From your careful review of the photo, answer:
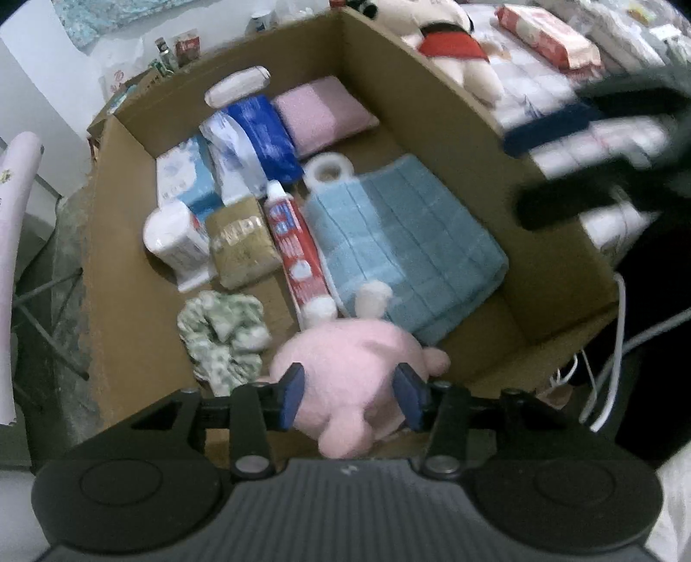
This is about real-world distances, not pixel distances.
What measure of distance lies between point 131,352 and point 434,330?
0.199m

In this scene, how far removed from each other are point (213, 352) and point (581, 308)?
0.805ft

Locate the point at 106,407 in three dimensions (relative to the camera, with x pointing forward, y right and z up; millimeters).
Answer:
(134, -130, -61)

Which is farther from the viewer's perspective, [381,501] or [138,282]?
[138,282]

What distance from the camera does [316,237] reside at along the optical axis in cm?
25.8

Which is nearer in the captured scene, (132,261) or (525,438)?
(525,438)

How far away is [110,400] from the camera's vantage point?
13.5 centimetres

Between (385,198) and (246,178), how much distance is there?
5.16 inches

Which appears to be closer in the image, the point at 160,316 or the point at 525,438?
the point at 525,438

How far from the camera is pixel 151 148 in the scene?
0.325 meters

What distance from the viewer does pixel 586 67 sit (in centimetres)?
32.1

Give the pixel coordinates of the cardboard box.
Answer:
(454, 116)

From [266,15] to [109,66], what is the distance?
32.40 inches

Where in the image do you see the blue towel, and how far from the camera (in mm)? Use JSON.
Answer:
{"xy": [406, 241], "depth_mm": 238}

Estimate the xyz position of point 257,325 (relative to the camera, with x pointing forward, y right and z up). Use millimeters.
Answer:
(228, -65, -22)

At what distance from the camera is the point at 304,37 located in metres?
0.281

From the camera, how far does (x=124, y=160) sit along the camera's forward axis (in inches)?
10.51

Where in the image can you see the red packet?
[549, 36]

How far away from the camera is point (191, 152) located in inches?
12.50

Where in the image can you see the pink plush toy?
(350, 359)

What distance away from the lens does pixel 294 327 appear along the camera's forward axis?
24.0cm

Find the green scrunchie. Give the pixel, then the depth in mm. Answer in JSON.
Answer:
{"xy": [225, 333], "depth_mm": 225}

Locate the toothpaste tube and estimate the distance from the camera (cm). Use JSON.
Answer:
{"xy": [293, 241], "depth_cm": 25.2}
